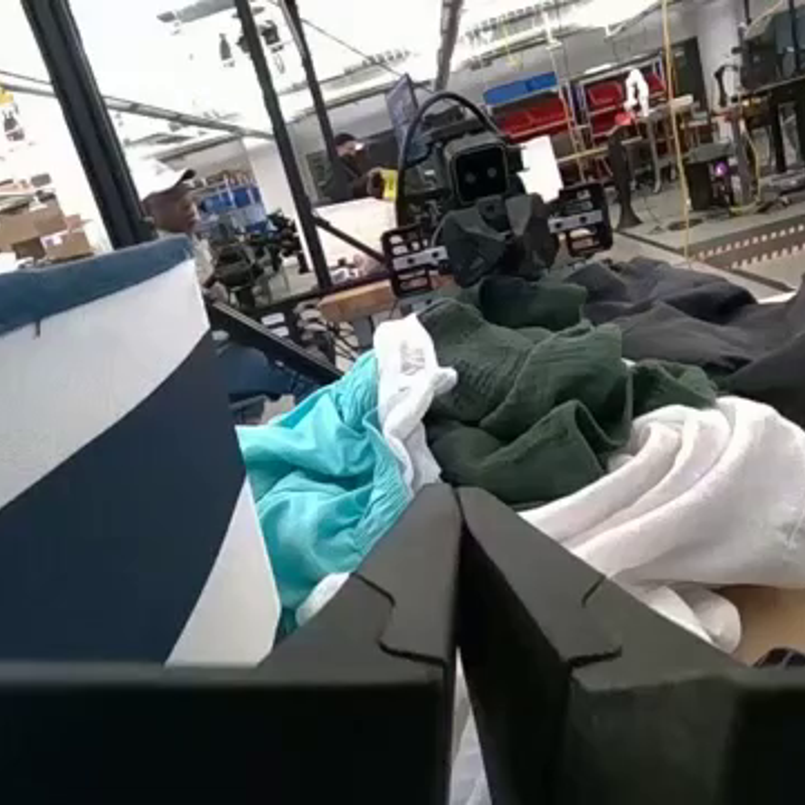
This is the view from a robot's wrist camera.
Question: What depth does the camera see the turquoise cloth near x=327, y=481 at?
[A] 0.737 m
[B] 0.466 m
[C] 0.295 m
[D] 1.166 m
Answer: [B] 0.466 m

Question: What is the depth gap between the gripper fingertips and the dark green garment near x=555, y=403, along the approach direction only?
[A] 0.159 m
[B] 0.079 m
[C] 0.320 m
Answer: [C] 0.320 m

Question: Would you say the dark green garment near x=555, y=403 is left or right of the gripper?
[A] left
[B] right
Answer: [B] right

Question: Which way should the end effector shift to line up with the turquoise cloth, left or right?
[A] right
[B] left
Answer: [B] left

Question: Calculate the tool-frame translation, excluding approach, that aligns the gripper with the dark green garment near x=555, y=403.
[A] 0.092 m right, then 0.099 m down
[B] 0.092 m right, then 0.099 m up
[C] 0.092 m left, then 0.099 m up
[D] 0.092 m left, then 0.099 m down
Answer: [A] 0.092 m right, then 0.099 m down

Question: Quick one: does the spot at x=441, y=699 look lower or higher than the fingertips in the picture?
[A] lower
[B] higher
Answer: [A] lower

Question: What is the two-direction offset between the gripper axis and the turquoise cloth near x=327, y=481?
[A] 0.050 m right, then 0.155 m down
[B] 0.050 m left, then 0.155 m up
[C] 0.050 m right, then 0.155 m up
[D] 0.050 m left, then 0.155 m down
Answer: [D] 0.050 m left, then 0.155 m down

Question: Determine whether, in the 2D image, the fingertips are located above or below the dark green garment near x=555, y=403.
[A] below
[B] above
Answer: [A] below

